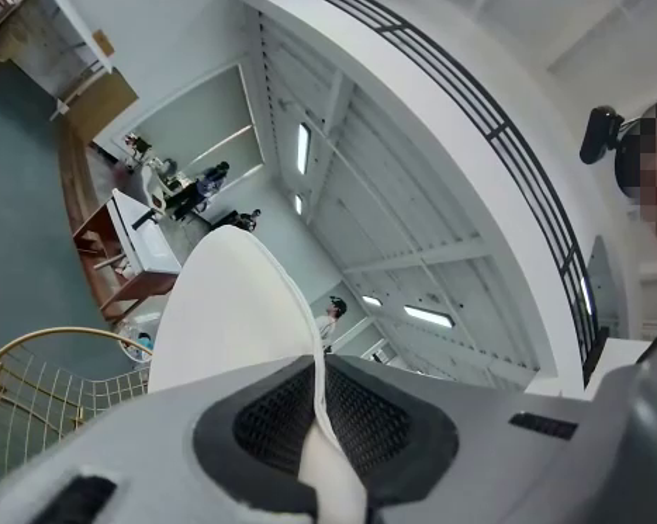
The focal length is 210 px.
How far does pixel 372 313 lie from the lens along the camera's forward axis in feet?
16.838

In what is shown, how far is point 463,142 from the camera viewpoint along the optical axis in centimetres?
117.4

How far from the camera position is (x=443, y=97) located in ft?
3.921

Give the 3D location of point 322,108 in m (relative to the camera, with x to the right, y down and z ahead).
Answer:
(-0.050, -1.869, 2.230)

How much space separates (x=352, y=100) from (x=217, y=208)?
13.829 ft

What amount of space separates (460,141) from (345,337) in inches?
185.76

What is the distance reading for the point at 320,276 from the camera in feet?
16.537

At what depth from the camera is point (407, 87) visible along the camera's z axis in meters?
1.156

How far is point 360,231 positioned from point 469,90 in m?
2.696

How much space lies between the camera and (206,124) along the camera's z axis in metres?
3.038

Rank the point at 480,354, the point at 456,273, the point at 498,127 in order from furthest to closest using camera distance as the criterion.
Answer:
the point at 480,354 > the point at 456,273 > the point at 498,127

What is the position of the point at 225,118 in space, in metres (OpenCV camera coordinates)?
(-1.901, -2.689, 3.227)

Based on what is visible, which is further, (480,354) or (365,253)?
(365,253)

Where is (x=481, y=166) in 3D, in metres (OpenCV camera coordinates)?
(1.033, -0.627, 1.179)

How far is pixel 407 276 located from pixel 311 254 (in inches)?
95.32

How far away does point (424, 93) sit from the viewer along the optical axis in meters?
1.171

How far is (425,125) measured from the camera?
3.747ft

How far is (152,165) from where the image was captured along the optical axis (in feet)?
9.291

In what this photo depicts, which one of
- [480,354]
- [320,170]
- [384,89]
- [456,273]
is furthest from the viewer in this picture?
[320,170]

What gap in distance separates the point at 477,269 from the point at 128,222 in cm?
278.8

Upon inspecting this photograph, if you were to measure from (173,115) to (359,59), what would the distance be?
120.30 inches

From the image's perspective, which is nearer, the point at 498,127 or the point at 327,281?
the point at 498,127

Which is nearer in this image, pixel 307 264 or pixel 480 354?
pixel 480 354
